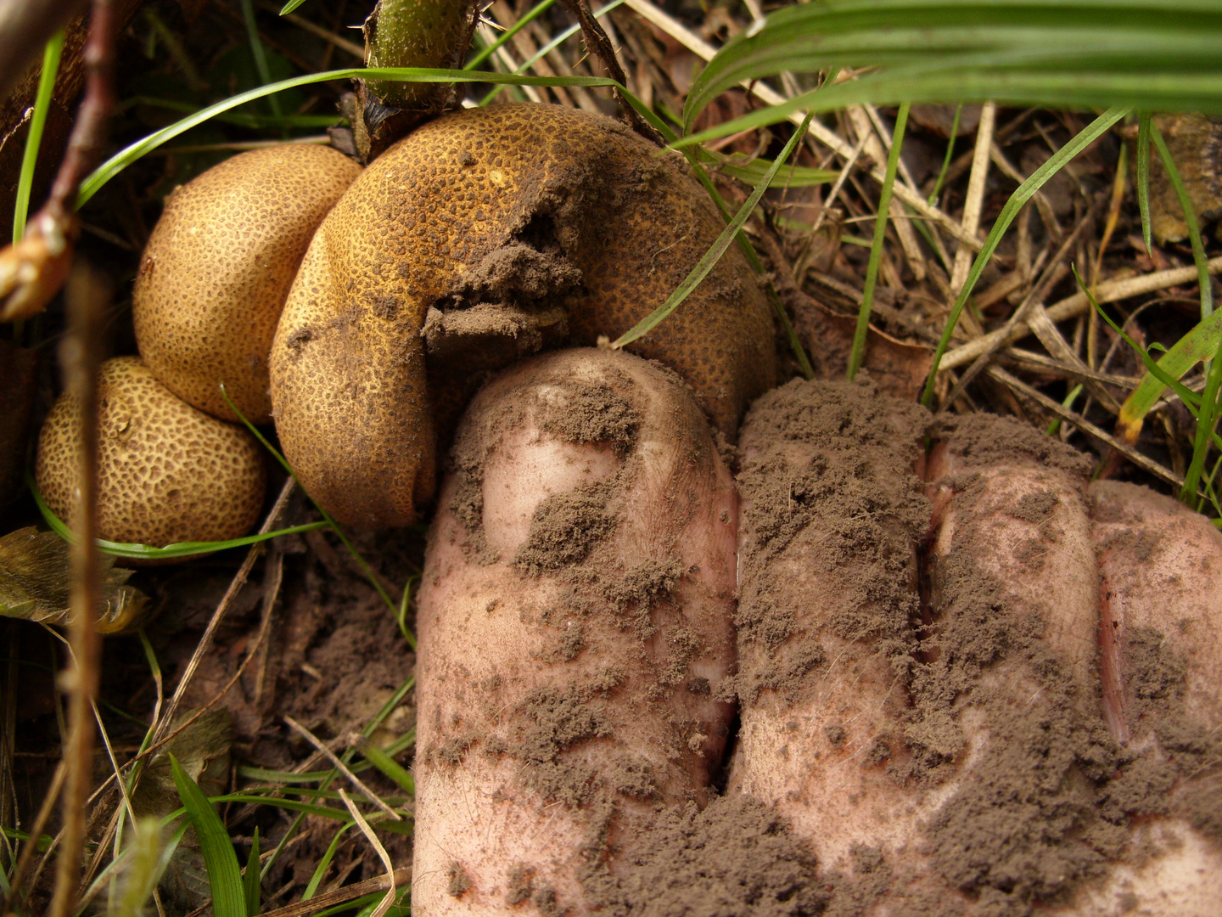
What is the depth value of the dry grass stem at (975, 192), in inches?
Looks like 4.7 in.

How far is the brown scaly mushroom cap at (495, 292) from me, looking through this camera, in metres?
It's roughly 0.088 m from the lens.

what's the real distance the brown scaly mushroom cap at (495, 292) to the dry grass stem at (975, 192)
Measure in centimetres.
Best guess: 6.0 cm.

